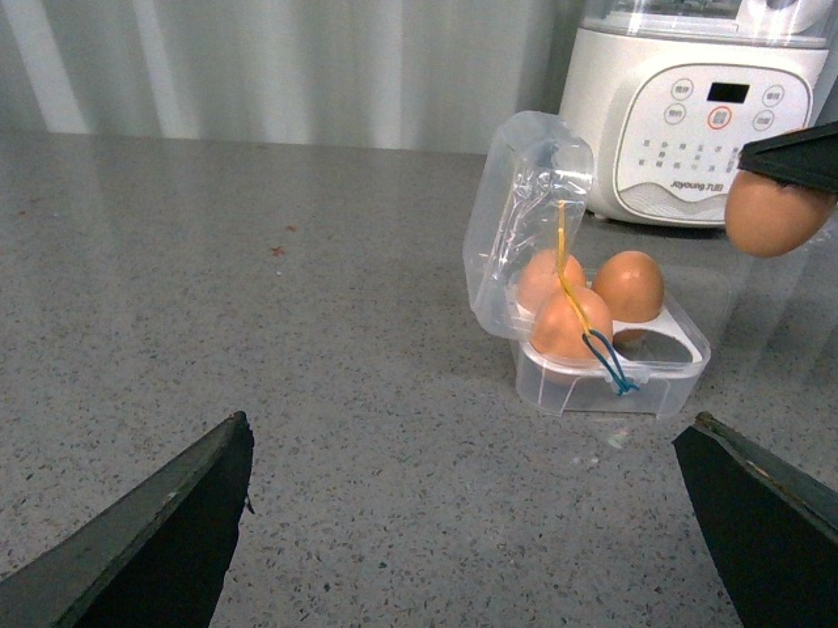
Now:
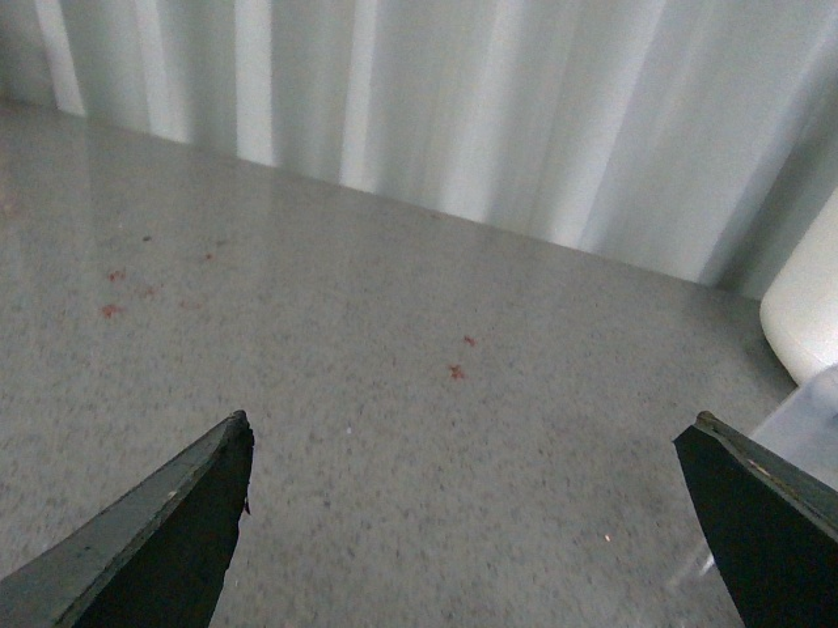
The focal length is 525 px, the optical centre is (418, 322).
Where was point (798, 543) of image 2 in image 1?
on the gripper
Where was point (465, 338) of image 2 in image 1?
[287, 227]
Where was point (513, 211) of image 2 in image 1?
[331, 122]
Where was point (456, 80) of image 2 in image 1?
[239, 1]
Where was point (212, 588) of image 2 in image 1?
on the gripper
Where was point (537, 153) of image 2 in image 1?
[336, 61]
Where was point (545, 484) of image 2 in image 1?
[355, 308]
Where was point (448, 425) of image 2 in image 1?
[268, 287]
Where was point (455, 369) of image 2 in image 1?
[276, 249]
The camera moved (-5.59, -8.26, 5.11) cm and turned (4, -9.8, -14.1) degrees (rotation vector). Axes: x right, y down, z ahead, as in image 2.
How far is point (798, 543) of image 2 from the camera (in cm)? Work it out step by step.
Match in image 1: it moves with the camera, so can't triangulate
Estimated depth ≈ 7.3 cm
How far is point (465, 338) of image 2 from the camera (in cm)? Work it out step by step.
Match in image 1: (287, 227)
Lens distortion: small
With the camera's turn undone = (287, 227) rotated by (-4, 9.8, 14.1) degrees = (401, 249)
Shift in y = 249 − 338 = -89 px
Pixels from centre = 249 − 322 = -73 px
Depth = (focal length × move down − pixels from centre × move ahead) ÷ shift = (525 × (-8.26) − (-73) × 5.11) ÷ (-89) = (-4336.5 − (-373.03)) ÷ (-89) = -3963.47 ÷ (-89) = 44.5 cm
